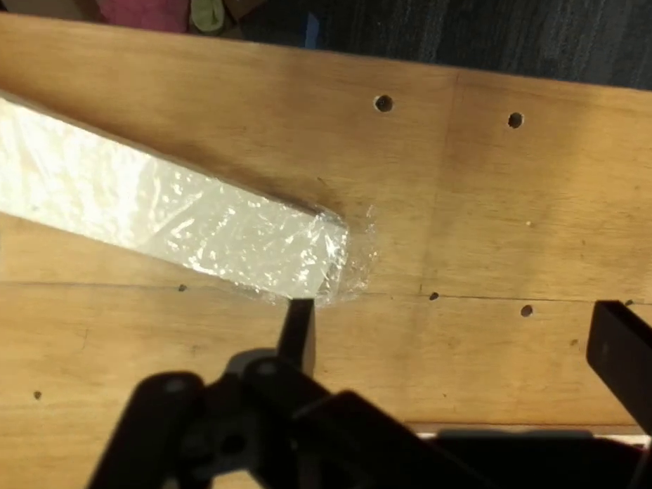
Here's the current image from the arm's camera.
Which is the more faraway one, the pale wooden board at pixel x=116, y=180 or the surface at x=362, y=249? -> The surface at x=362, y=249 lies farther out.
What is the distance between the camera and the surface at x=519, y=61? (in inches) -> The camera is 50 inches from the surface at x=519, y=61.
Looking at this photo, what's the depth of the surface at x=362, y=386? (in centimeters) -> Around 35 centimeters.
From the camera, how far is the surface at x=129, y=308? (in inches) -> 13 inches from the camera.
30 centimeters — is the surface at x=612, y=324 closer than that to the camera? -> Yes.
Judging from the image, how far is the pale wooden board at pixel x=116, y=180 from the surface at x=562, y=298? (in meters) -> ~0.29 meters
